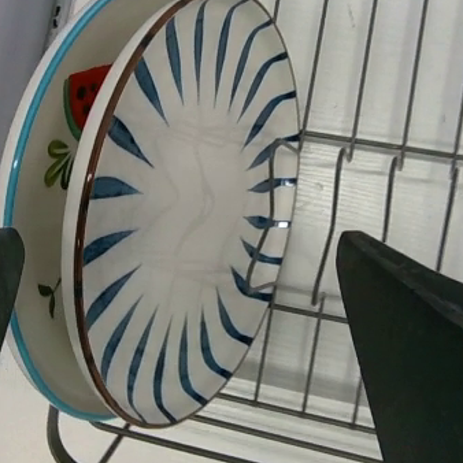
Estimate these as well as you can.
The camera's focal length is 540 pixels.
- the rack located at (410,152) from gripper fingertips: 10 in.
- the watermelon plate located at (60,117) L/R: Left.
